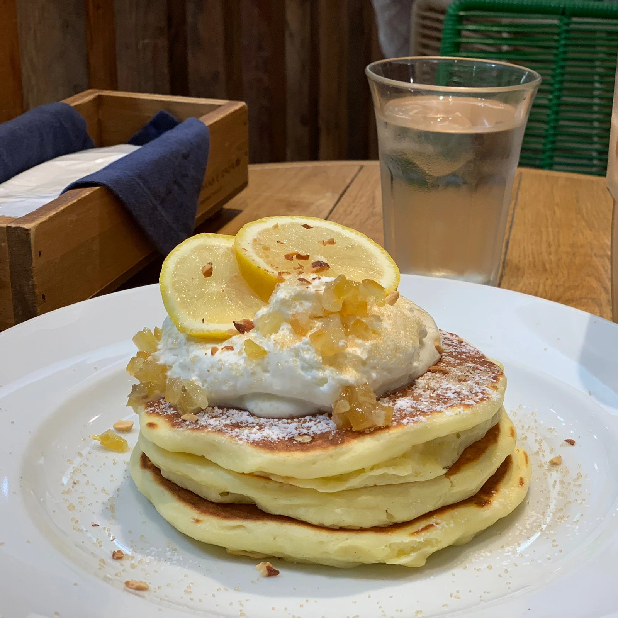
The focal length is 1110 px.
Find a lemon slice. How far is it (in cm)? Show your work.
Position in the image: (308, 253)
Edge pixels: (234, 247), (392, 259)
Size in the image = √((392 - 234)² + (259 - 247)²) = 158 px
Real size ≈ 6.0 cm
Distance from the camera = focal length × real size / size in the image = 1110 × 6.0 / 158 = 42.2 cm
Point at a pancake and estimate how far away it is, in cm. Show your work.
Position in the image: (328, 539)
Edge pixels: (161, 515), (510, 511)
Size in the image = √((510 - 161)² + (515 - 511)²) = 349 px
Real size ≈ 11.5 cm
Distance from the camera = focal length × real size / size in the image = 1110 × 11.5 / 349 = 36.6 cm
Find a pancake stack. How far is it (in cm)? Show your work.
Position in the image: (340, 471)
Edge pixels: (140, 489), (526, 455)
Size in the image = √((526 - 140)² + (489 - 455)²) = 387 px
Real size ≈ 12.9 cm
Distance from the camera = focal length × real size / size in the image = 1110 × 12.9 / 387 = 37.0 cm
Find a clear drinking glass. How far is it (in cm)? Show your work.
Position in the image: (449, 159)
Edge pixels: (445, 275), (452, 58)
Size in the image = √((452 - 445)² + (275 - 58)²) = 217 px
Real size ≈ 10.0 cm
Distance from the camera = focal length × real size / size in the image = 1110 × 10.0 / 217 = 51.2 cm
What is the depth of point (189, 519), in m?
0.370
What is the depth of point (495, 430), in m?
0.403
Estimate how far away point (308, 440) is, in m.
0.366
